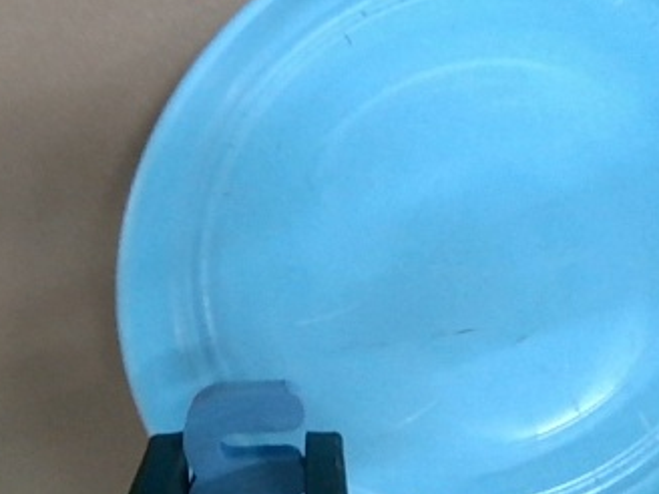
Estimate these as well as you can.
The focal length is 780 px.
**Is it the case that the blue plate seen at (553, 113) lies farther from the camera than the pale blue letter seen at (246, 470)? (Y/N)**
Y

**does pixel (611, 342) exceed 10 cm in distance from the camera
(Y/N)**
Y

